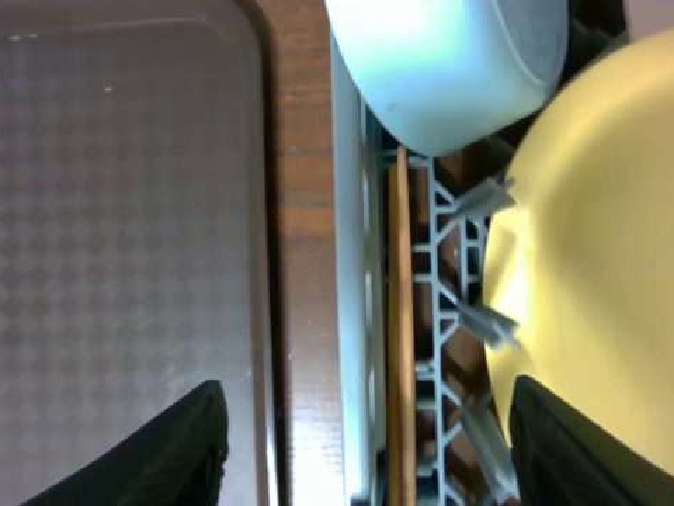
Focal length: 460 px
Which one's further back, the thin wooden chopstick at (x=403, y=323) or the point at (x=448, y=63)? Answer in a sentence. Between the thin wooden chopstick at (x=403, y=323) and the point at (x=448, y=63), the one lying at greater depth is the thin wooden chopstick.
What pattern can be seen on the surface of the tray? A checkered pattern
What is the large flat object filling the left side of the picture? A grey-brown tray
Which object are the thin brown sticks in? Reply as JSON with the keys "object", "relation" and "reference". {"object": "thin brown sticks", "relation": "in", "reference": "rack"}
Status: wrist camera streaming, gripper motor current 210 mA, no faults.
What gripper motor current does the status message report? 210 mA
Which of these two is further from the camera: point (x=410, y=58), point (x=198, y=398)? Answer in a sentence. Out of point (x=410, y=58) and point (x=198, y=398), the one further from the camera is point (x=410, y=58).
